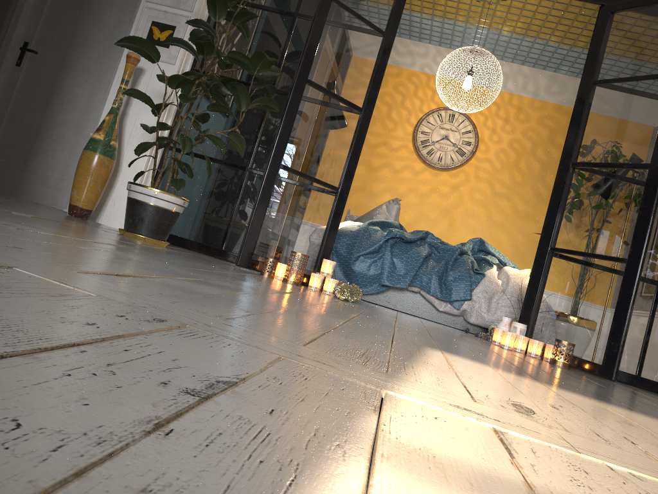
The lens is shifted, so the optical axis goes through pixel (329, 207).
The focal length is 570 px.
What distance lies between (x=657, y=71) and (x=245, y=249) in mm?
2631

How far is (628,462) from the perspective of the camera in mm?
826

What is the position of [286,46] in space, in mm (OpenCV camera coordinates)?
(-299, -1128, 3977)

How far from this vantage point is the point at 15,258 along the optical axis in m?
1.04

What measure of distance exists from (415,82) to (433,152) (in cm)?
87

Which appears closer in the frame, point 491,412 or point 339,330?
point 491,412

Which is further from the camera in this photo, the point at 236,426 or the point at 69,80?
the point at 69,80

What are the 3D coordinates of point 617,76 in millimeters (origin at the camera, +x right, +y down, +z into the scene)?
(1788, -816, 3519)

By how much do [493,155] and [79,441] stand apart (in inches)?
250

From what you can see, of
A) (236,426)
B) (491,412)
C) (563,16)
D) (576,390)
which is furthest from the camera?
(563,16)

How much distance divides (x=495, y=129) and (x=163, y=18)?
3893 mm

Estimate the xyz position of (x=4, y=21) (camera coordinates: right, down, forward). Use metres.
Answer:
(-2.51, -1.44, 4.41)

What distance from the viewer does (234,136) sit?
3.42m

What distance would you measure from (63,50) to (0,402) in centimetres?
468

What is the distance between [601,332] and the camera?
3136 millimetres

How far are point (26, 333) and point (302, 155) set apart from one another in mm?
3013

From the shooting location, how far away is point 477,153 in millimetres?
6364

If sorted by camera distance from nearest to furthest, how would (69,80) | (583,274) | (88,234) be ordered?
(88,234) → (583,274) → (69,80)

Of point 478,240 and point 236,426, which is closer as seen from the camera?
point 236,426

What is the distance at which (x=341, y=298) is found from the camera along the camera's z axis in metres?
3.20

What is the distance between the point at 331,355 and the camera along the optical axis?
1.01 metres

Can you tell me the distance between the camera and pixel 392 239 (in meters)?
4.13

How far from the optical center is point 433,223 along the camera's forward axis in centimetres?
631
